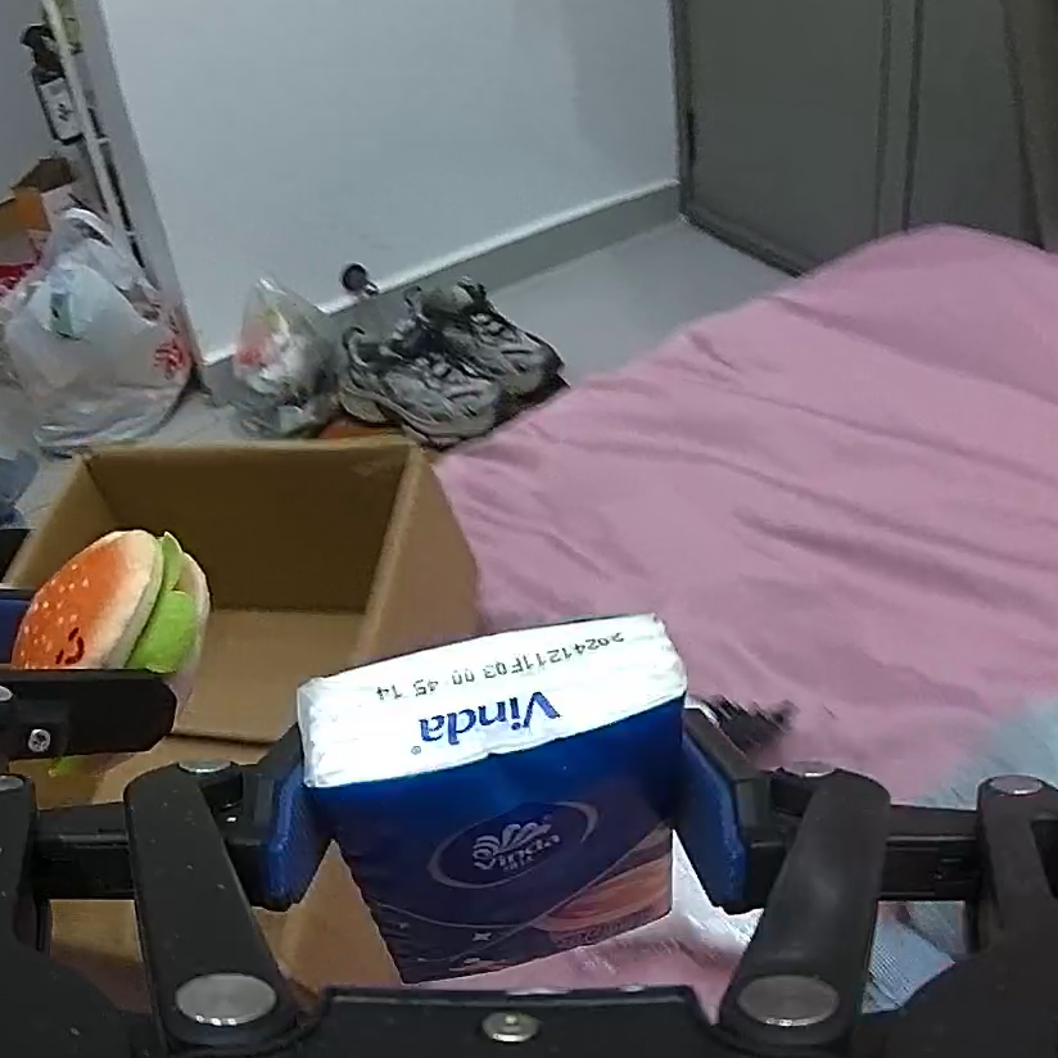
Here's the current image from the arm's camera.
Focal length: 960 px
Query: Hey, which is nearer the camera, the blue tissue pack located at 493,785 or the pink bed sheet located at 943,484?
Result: The blue tissue pack, by the look of it.
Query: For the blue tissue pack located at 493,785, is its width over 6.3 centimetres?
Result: No
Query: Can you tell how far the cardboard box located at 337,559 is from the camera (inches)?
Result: It's roughly 15.1 inches from the lens.
